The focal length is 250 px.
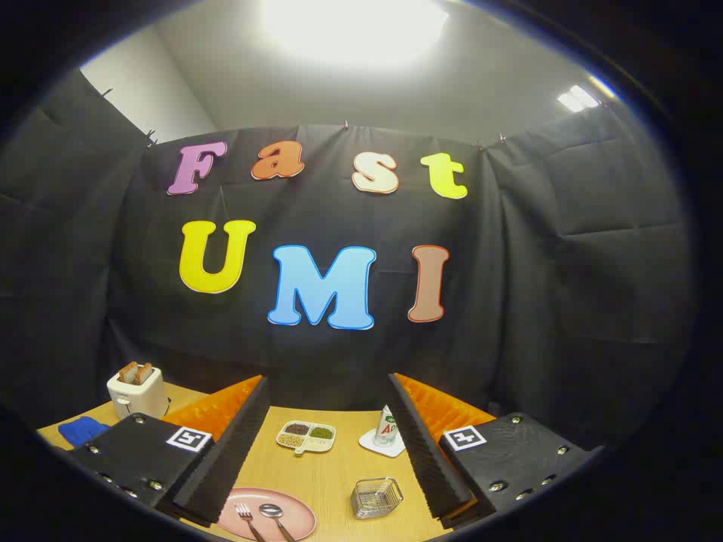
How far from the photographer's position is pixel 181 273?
45.2cm

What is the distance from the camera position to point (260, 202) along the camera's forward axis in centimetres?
49.8

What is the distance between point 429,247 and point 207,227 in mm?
499

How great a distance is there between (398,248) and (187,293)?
0.485 meters

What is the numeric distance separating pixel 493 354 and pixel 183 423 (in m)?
0.628

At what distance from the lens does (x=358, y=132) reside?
544 millimetres

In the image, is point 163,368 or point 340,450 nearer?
point 340,450

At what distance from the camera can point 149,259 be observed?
452 millimetres

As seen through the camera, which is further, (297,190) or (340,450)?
(297,190)

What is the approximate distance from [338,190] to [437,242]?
0.840 ft

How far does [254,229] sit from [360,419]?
512mm

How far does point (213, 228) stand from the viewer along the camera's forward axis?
0.475 metres

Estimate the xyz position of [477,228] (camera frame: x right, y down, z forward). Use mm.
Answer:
(281, -118, 540)

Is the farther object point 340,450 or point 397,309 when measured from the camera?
point 397,309

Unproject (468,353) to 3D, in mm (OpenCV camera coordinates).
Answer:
(260, 218, 518)

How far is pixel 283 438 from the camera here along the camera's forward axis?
1.046 feet

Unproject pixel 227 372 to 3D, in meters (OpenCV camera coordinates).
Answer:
(-0.291, 0.259, 0.447)

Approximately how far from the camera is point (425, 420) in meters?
0.081

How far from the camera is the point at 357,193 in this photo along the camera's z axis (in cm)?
52.8

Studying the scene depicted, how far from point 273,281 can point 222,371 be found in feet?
0.882

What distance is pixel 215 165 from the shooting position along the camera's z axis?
495mm
